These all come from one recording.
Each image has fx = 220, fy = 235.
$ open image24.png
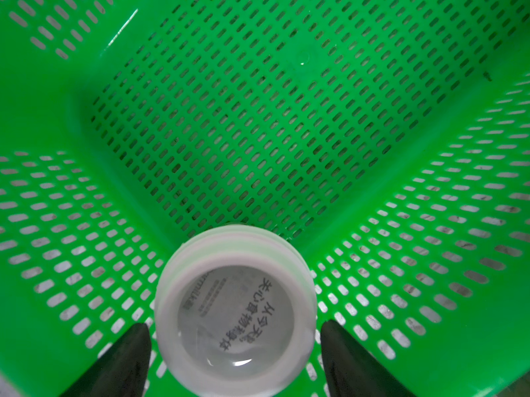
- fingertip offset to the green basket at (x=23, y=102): Left 12 centimeters / up 8 centimeters / forward 8 centimeters.
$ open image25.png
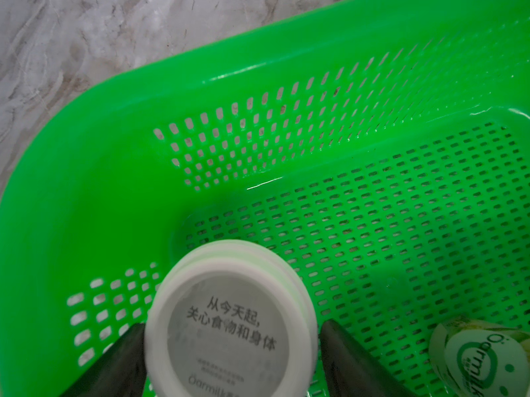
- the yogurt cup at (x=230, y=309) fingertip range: 2 centimeters.
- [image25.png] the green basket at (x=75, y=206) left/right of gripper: Left.
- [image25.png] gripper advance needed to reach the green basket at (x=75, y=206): 2 centimeters.
